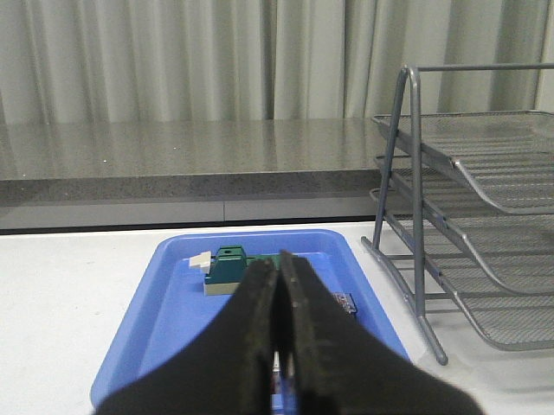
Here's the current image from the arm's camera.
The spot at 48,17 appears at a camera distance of 113 centimetres.
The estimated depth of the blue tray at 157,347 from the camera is 43 centimetres.
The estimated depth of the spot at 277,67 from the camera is 120 centimetres.
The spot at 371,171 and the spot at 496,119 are 20 centimetres apart.
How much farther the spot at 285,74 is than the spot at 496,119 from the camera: 57 centimetres.
